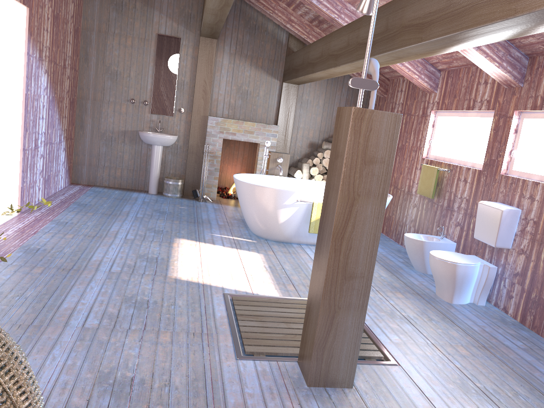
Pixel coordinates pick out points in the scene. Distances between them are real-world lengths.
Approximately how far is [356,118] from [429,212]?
3.62m

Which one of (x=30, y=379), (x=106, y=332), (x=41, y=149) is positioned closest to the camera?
(x=30, y=379)

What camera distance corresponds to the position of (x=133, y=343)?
8.88 feet

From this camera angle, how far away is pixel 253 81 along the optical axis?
24.6ft

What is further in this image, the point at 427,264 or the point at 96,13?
the point at 96,13

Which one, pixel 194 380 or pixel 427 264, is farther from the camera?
pixel 427 264

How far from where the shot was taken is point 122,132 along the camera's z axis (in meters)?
7.30

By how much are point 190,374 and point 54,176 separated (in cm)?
480

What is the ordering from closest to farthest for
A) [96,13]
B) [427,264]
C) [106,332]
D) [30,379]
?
1. [30,379]
2. [106,332]
3. [427,264]
4. [96,13]

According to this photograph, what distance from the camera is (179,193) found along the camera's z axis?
23.8 feet

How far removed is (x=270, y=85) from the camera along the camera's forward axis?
7.55 metres

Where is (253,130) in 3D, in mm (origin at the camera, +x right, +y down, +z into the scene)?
(-298, -1153, 7436)

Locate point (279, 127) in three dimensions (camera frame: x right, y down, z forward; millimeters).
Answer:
(124, -1241, 7614)

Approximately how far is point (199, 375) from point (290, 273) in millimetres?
1993

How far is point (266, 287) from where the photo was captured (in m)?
3.92

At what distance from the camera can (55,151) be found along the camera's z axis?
6.26 m

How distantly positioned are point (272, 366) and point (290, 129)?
5.43 metres

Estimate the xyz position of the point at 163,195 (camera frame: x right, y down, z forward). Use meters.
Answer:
(-1.68, -0.13, 7.28)

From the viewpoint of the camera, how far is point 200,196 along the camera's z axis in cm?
749

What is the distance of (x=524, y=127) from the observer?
13.9 feet

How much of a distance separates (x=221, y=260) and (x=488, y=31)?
2.95 m

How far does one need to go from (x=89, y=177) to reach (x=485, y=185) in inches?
222

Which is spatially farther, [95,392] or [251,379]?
[251,379]
